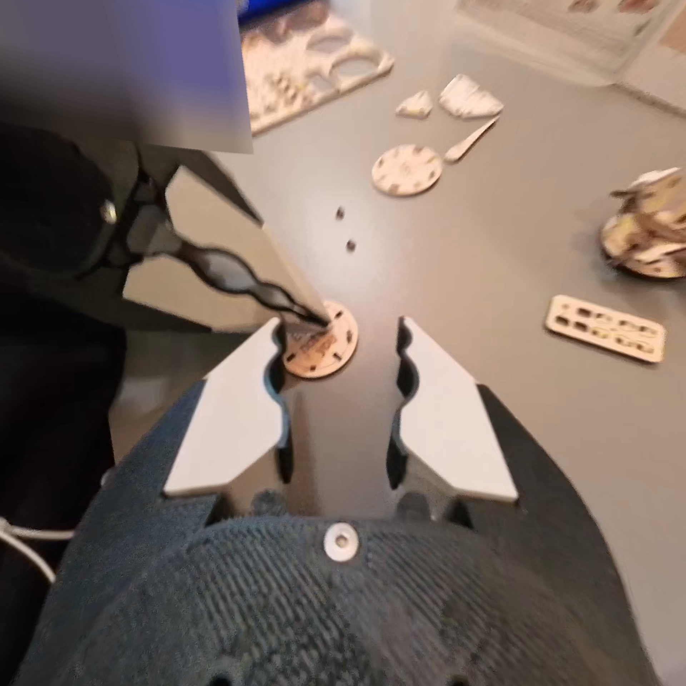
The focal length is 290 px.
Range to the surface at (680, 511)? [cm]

around 12.5 centimeters

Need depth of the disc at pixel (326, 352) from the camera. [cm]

around 17.6 centimeters

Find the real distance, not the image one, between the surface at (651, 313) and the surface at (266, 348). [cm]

around 20.9 centimeters

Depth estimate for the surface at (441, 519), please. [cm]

around 6.8 centimeters

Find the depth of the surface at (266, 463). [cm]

around 6.8 centimeters

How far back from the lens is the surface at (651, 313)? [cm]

around 16.1 centimeters

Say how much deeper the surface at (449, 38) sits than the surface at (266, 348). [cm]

around 19.3 centimeters

